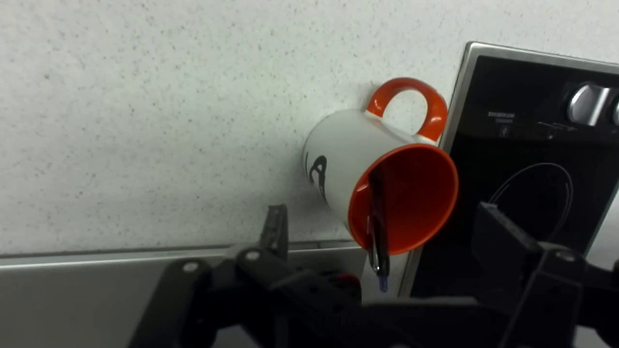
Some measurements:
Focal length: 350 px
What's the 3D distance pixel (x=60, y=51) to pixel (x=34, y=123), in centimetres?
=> 5.1 cm.
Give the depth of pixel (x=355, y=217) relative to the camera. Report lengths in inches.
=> 10.0 in.
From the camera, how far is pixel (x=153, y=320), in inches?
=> 3.5 in.
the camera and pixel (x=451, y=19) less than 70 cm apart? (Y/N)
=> Y.
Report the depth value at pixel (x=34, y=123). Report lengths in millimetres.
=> 234 mm.
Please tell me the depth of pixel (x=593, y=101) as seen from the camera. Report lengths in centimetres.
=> 38.0 cm.
